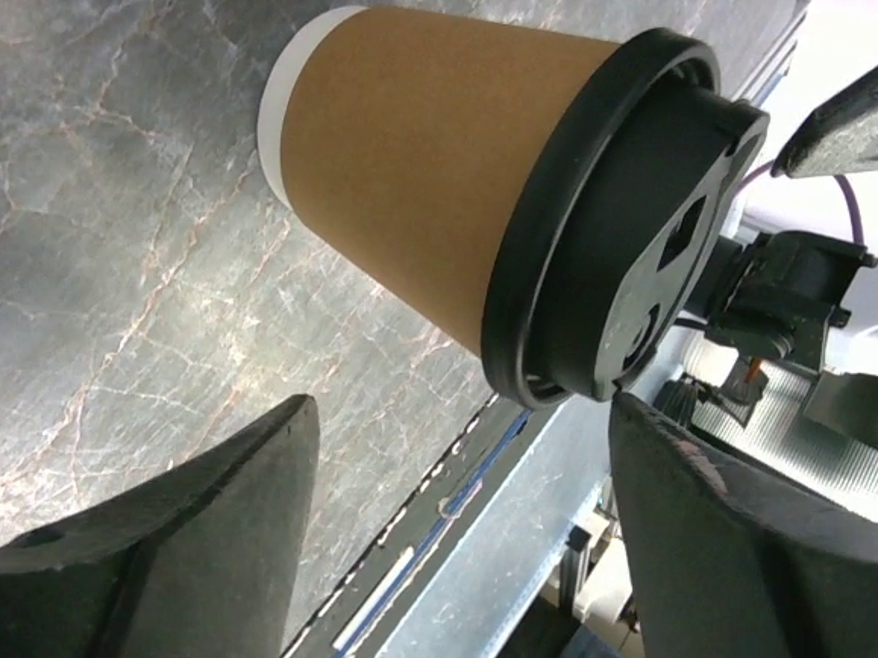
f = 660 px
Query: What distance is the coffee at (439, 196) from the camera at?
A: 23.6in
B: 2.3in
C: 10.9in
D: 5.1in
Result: D
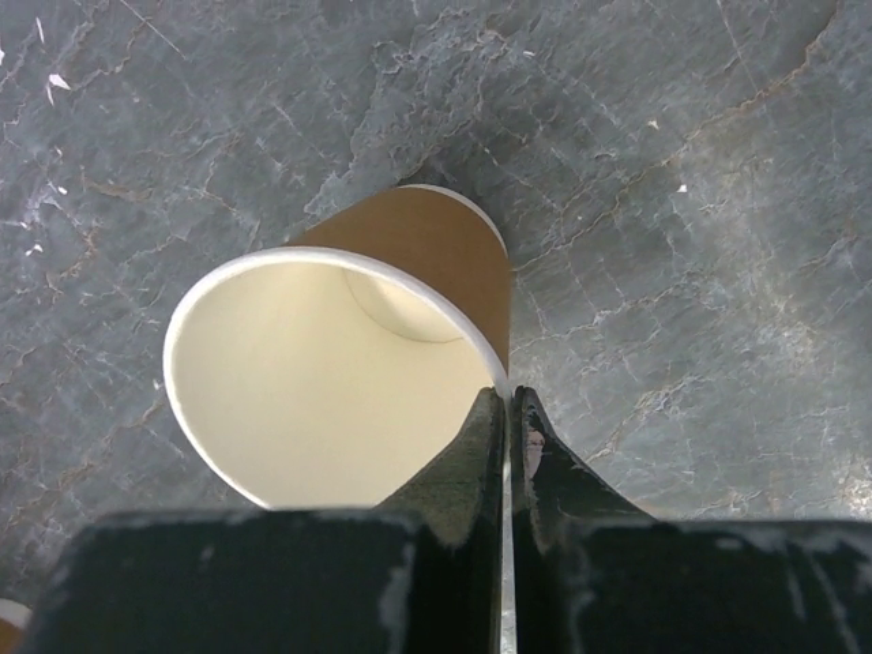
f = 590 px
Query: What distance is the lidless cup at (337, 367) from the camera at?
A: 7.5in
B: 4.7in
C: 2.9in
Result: A
